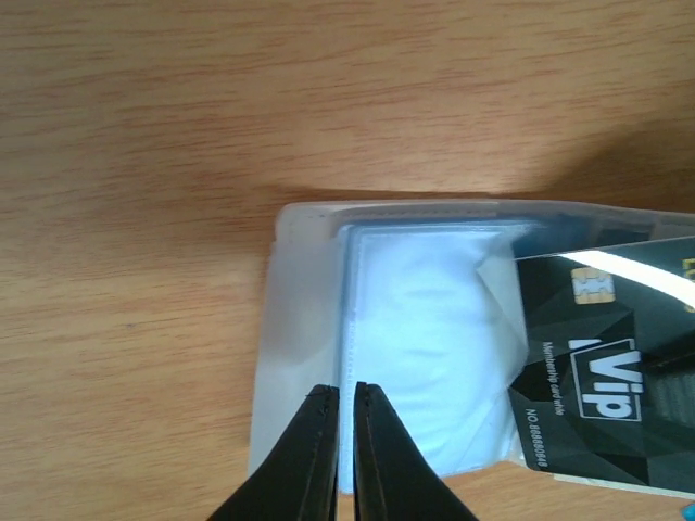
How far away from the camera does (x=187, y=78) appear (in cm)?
9.0

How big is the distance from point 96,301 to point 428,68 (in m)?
0.102

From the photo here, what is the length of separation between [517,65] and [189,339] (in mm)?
111

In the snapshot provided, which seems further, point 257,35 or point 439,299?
point 439,299

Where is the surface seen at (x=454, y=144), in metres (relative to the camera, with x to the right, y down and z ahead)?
(0.027, -0.028, 0.105)

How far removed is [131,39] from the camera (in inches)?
3.35

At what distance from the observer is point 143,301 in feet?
0.373

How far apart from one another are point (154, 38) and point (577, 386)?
5.35 inches

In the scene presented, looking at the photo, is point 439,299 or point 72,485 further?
point 72,485

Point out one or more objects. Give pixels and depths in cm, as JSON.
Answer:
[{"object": "black card", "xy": [608, 370], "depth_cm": 11.2}]

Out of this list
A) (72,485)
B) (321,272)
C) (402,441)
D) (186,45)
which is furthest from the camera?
(72,485)

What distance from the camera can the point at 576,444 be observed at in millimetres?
123

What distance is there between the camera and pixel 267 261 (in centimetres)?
11.3

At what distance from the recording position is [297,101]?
9.5 centimetres

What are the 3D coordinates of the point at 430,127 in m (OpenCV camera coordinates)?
(0.021, -0.031, 0.102)

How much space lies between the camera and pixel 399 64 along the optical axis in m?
0.094

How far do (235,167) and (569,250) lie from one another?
90 mm

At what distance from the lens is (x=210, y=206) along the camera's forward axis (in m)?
0.104
